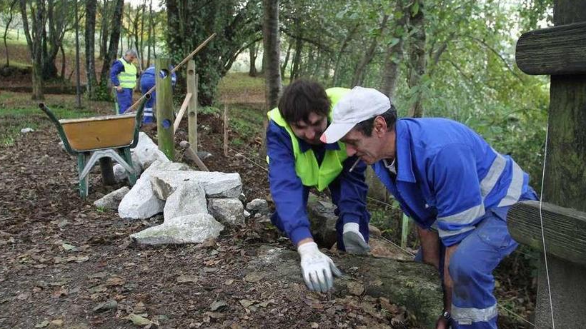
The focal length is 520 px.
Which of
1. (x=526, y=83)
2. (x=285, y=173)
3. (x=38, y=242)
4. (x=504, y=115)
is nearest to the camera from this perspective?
(x=285, y=173)

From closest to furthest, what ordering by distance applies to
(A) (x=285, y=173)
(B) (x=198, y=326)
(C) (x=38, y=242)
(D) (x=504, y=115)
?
1. (B) (x=198, y=326)
2. (A) (x=285, y=173)
3. (C) (x=38, y=242)
4. (D) (x=504, y=115)

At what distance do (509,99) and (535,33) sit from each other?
6.57 metres

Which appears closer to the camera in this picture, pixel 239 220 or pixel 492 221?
pixel 492 221

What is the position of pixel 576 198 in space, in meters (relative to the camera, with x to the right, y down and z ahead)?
(0.99, 0.12, 1.83)

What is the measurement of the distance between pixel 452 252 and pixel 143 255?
2.15m

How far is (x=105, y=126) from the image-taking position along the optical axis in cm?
531

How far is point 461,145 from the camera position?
8.30ft

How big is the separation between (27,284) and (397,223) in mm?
4724

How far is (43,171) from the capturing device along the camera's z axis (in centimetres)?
693

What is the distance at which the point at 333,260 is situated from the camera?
337 centimetres

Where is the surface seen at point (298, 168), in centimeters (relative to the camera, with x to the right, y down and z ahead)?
(4, 3, 343)

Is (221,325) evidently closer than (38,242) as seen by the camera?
Yes

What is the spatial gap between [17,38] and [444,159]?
38.6m

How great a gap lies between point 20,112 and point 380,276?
12.3 meters

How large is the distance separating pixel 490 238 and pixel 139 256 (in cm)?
237

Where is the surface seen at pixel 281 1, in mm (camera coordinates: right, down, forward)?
(-315, -4350, 13951)

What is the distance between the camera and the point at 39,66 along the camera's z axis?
16.3m

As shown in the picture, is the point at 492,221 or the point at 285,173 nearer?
the point at 492,221

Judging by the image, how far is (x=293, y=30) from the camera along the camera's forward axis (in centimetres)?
1614

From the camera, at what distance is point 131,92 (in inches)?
471

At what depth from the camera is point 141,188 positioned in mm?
4934

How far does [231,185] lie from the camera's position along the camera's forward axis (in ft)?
15.8
